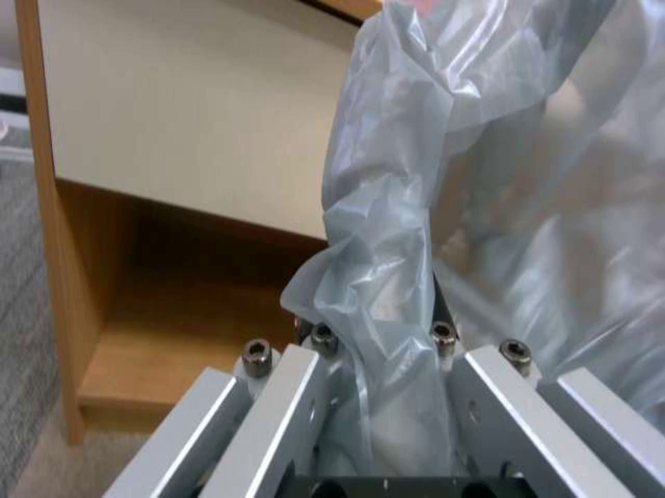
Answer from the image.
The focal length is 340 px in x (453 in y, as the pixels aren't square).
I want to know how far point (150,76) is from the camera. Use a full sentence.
Looking through the camera, point (150,76) is about 246 mm away.

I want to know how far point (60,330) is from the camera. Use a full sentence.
Looking through the camera, point (60,330) is about 331 mm away.

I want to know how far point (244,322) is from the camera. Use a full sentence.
Looking through the camera, point (244,322) is about 521 mm away.

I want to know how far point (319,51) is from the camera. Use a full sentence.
Looking through the camera, point (319,51) is about 256 mm away.

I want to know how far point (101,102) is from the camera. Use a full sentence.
Looking through the camera, point (101,102) is about 248 mm away.

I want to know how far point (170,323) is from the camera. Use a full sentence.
Looking through the camera, point (170,323) is about 474 mm away.

